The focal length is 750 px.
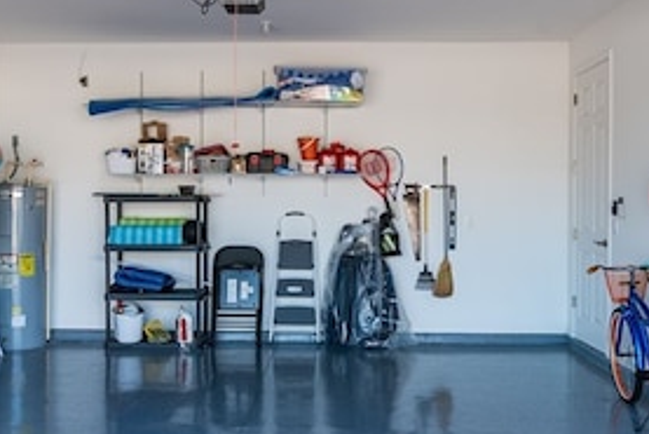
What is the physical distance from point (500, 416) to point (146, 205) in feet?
12.7

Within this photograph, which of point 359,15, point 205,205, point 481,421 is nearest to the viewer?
point 481,421

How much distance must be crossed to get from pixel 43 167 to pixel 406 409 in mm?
4204

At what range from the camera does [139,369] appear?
5975 mm

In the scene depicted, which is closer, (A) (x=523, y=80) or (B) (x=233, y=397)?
(B) (x=233, y=397)

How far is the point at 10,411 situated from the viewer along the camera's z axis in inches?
187

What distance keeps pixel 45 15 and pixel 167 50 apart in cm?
130

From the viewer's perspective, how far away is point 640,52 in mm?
5311

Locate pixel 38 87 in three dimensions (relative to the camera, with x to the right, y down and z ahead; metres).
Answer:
(-2.70, -1.22, 7.01)

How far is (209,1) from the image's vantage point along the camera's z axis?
5.23 metres

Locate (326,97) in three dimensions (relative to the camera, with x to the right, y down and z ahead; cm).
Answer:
(2, -106, 666)

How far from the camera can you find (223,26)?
629cm

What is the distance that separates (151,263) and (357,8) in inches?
120

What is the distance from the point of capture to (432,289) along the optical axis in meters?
6.99

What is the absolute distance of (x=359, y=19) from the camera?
6.09 metres

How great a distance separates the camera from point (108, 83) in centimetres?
700

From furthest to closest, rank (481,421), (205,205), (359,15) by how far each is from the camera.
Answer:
1. (205,205)
2. (359,15)
3. (481,421)

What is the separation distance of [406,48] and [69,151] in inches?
130

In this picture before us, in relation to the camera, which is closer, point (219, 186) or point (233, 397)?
point (233, 397)

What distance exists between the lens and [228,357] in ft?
21.0

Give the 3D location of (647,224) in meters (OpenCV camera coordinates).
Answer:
(2.20, 0.04, 5.15)

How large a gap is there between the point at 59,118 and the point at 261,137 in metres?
1.91

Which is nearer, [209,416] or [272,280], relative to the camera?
[209,416]
